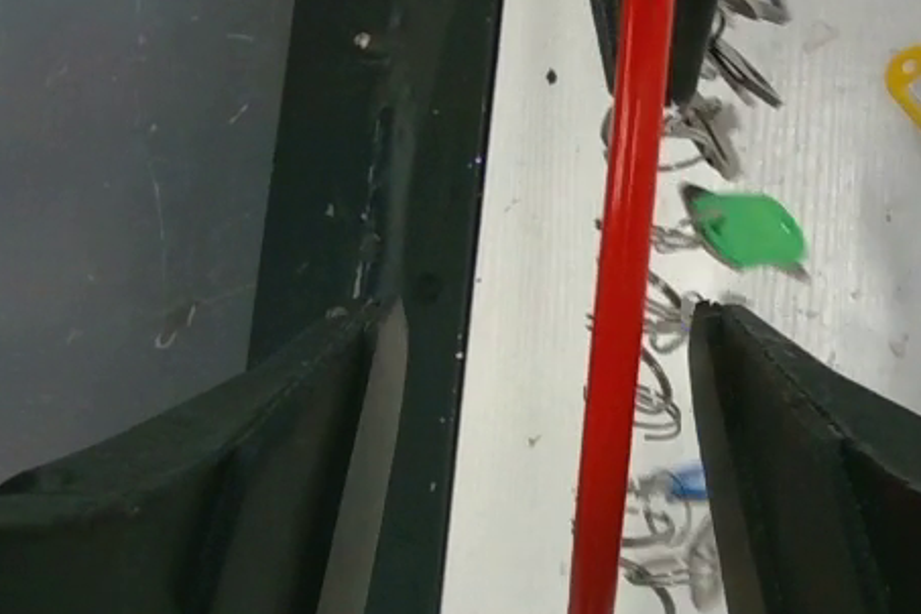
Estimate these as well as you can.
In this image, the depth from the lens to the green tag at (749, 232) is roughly 0.331 m.
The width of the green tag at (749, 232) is 0.028 m.
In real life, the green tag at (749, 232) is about 0.042 m long.
